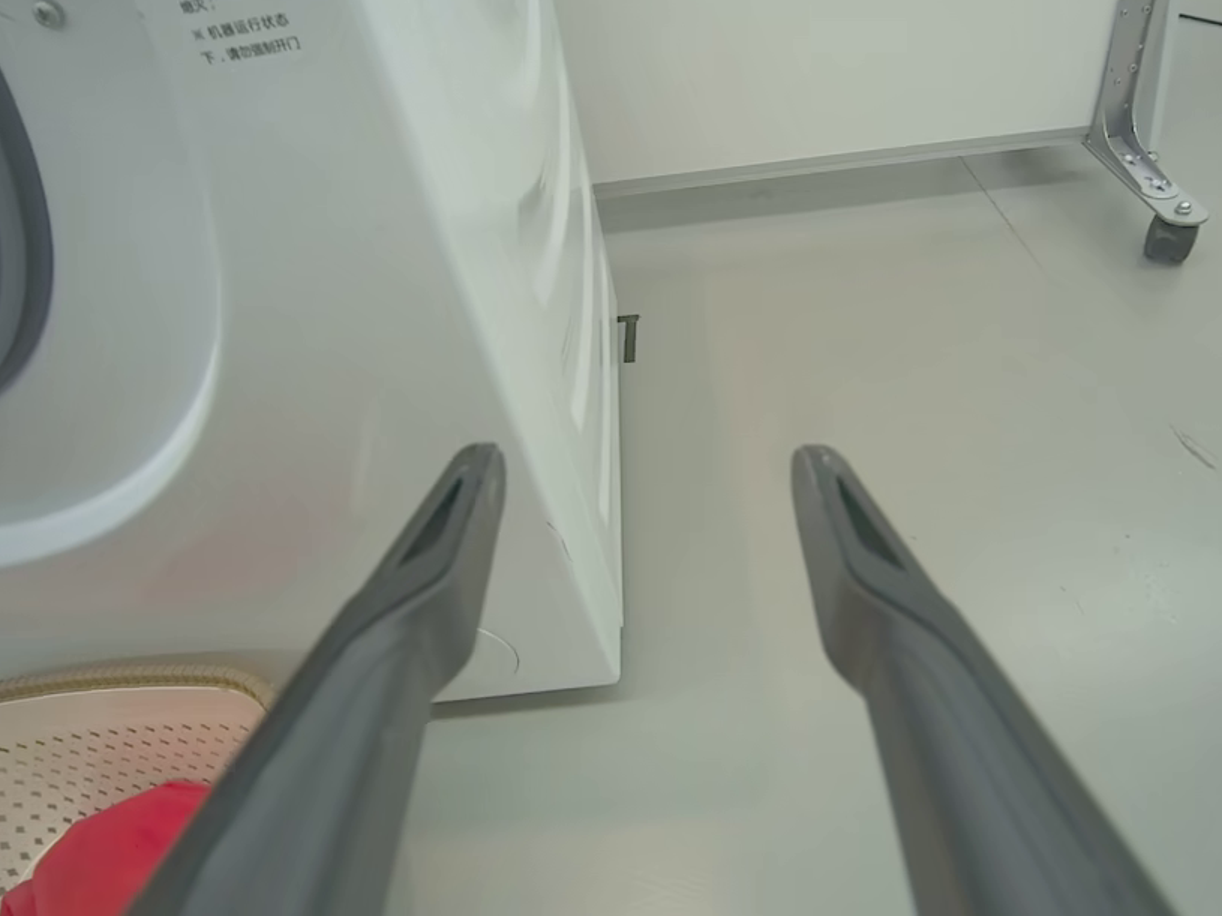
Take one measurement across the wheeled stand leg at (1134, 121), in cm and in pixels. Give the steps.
Real size ≈ 24.6 cm
Opposite edges: (1112, 19), (1165, 263)
Size in the image = √((1165 - 1112)² + (263 - 19)²) = 250 px
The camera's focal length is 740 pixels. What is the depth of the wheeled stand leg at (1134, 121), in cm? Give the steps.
Distance from the camera = focal length · real size / size in the image = 740 · 24.6 / 250 = 72.8 cm
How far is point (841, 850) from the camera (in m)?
0.40
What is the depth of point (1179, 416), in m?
0.58
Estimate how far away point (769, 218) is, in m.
0.89
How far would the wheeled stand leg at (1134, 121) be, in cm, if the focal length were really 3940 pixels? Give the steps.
Distance from the camera = focal length · real size / size in the image = 3940 · 24.6 / 250 = 387.7 cm
